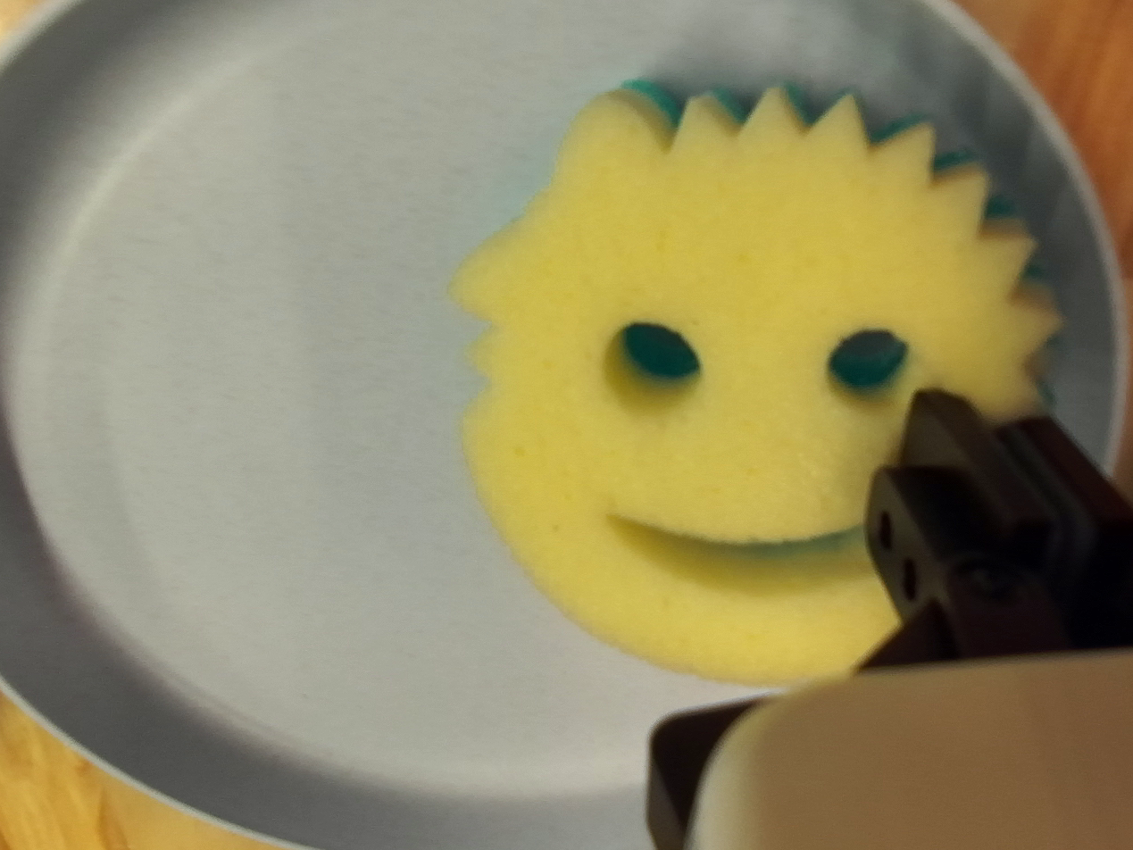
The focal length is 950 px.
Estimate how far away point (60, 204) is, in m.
0.173
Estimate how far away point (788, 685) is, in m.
0.175
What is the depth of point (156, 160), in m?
0.170
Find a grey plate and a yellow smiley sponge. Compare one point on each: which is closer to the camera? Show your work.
Grey plate: at (170, 383), depth ≈ 19.7 cm
Yellow smiley sponge: at (747, 279), depth ≈ 14.6 cm
Compare the depths: 14.6 < 19.7
Closer: yellow smiley sponge
